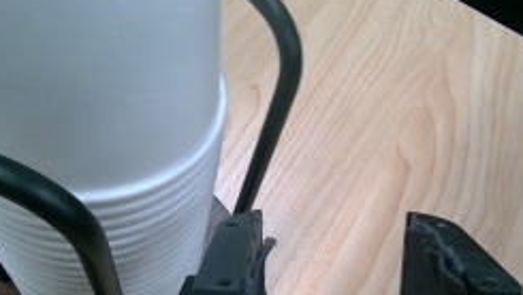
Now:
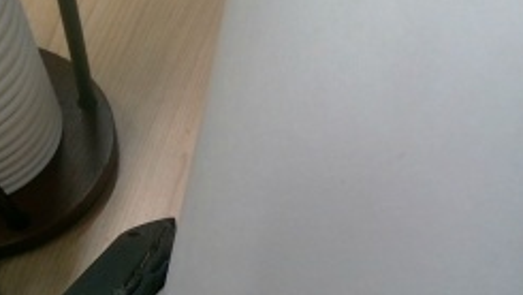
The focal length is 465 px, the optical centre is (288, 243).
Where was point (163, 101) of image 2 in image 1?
[293, 257]
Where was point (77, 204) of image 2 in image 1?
out of view
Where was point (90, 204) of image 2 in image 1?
out of view
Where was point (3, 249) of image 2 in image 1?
out of view
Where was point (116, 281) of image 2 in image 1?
on the gripper
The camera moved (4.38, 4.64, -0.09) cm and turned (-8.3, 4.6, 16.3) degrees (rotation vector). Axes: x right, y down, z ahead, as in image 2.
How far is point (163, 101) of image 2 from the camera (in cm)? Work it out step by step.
Match in image 1: (293, 257)
Lens distortion: small
With the camera's turn undone = (293, 257) rotated by (8.3, -4.6, -16.3) degrees = (250, 194)
Shift in y = 194 − 101 = 93 px
Pixels from centre = 194 − 243 = -49 px
Depth = (focal length × move down − pixels from centre × move ahead) ÷ shift = (465 × 4.64 − (-49) × (-0.09)) ÷ 93 = (2157.6 − 4.41) ÷ 93 = 2153.19 ÷ 93 = 23.2 cm
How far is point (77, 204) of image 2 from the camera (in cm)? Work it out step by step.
Match in image 1: out of view, so can't triangulate
Depth by eye ≈ 19.1 cm
